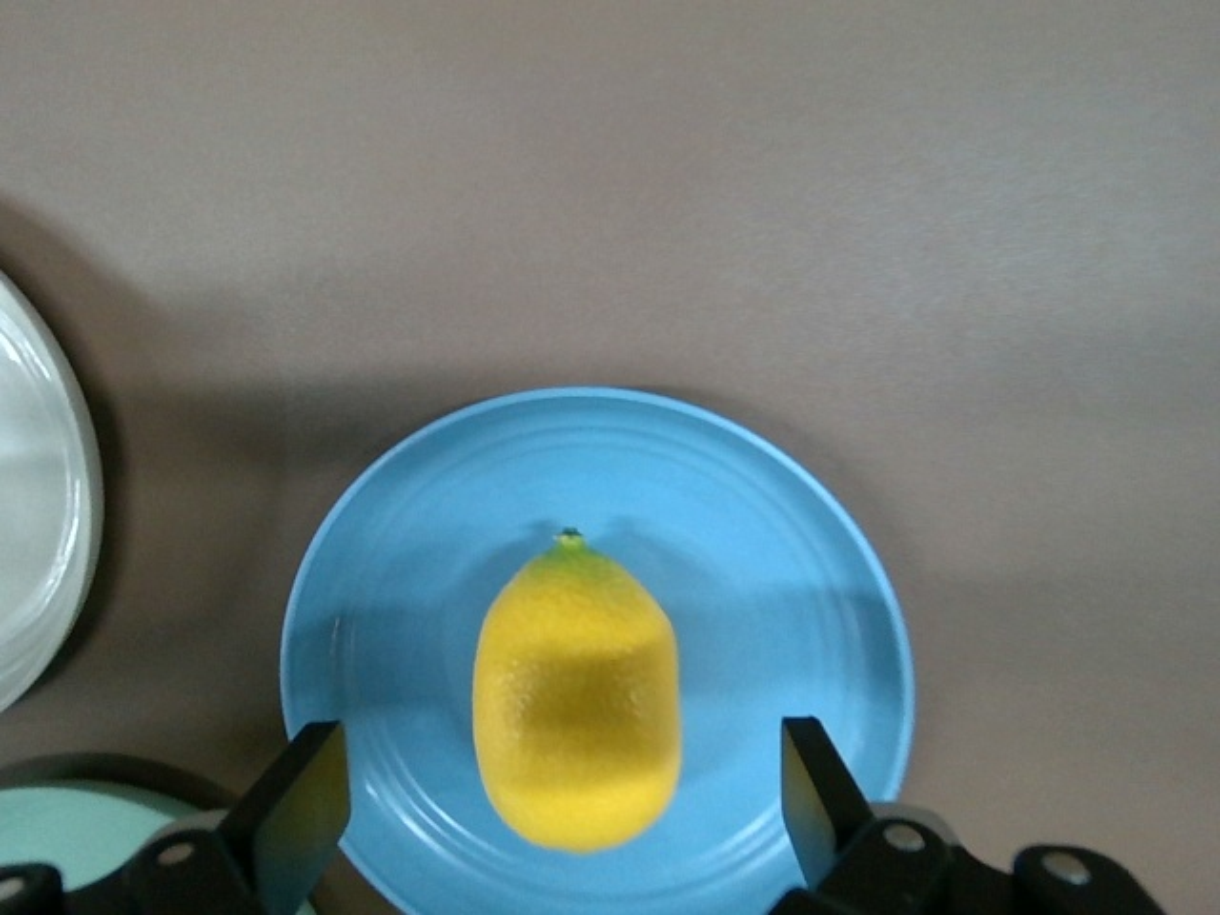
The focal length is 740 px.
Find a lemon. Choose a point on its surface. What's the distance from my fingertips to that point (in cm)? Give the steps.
Where the fingertips would meet: at (566, 729), depth: about 16.4 cm
Lemon: at (574, 689), depth: about 18.5 cm
Ahead = object depth - fingertip depth = 18.5 - 16.4 = 2.1 cm
Right of the fingertips: about 0.1 cm
Down from the fingertips: about -0.2 cm
Straight-line distance = sqrt(ahead^2 + right^2 + down^2) = sqrt(2.1^2 + 0.1^2 + (-0.2)^2) = 2.1 cm
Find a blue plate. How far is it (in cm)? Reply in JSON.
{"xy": [801, 572], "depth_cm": 22.5}
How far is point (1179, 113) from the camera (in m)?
0.210
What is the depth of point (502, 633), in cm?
19.6
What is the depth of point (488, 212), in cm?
22.9
